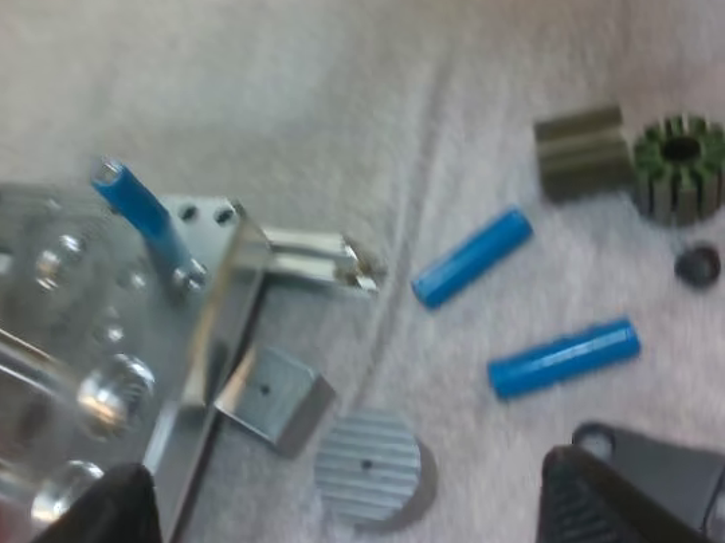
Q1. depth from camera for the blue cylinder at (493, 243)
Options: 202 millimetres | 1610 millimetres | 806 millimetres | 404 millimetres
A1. 404 millimetres

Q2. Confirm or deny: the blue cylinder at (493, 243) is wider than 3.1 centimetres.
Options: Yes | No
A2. No

